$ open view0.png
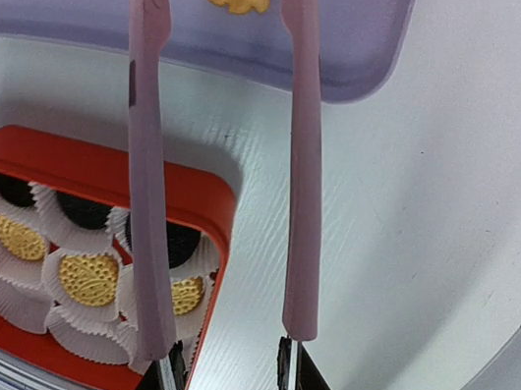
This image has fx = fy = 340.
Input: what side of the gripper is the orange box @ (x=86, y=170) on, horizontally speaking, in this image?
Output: left
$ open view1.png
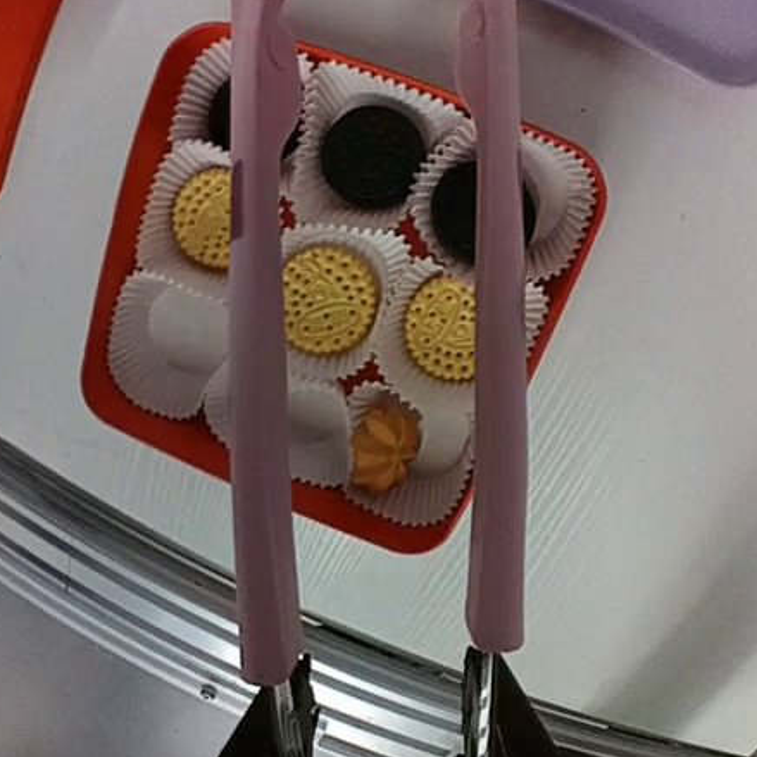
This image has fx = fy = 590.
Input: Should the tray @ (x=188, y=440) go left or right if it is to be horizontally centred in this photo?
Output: right
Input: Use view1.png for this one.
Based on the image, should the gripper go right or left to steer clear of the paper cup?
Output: right
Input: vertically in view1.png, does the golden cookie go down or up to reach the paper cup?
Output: down
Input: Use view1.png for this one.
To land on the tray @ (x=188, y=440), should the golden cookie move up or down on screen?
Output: down
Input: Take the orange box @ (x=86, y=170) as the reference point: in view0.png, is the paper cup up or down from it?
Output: down
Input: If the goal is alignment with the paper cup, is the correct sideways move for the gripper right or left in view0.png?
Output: left
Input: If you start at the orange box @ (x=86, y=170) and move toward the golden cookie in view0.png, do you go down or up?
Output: down
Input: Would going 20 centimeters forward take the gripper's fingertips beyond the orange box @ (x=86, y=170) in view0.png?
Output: yes
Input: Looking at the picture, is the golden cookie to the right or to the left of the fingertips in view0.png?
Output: left
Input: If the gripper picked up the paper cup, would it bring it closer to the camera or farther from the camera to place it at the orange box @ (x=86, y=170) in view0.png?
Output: closer
